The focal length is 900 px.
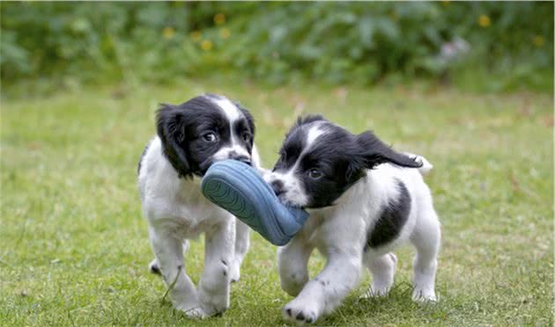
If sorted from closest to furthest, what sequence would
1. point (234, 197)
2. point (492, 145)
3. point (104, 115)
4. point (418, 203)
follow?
point (234, 197) → point (418, 203) → point (492, 145) → point (104, 115)

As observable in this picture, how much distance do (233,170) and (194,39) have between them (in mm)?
10679

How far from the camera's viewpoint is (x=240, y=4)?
47.5 feet

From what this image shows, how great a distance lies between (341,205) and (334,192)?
0.13 meters

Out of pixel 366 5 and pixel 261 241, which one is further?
pixel 366 5

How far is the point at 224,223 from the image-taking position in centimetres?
476

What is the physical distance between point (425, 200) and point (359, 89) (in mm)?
8308

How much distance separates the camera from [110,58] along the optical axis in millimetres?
13984

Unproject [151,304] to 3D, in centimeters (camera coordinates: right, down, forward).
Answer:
(-69, 78, 493)

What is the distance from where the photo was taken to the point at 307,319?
415cm

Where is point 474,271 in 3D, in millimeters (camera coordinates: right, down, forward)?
(1286, 705, 5867)

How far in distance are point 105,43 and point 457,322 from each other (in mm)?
10385

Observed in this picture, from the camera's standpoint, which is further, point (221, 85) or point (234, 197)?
point (221, 85)

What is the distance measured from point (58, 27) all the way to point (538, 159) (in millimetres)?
8141

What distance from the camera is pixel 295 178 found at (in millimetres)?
4297

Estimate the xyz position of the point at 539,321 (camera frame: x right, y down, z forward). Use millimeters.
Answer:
(1339, 808, 4590)

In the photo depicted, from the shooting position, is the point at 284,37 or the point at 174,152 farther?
the point at 284,37

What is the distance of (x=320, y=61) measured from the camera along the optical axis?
13.4 meters

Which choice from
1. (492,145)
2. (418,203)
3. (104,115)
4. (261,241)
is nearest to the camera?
(418,203)

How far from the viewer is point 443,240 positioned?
22.1 ft

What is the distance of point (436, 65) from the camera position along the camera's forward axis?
1327cm

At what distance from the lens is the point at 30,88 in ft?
44.5

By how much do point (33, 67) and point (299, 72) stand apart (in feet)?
13.6
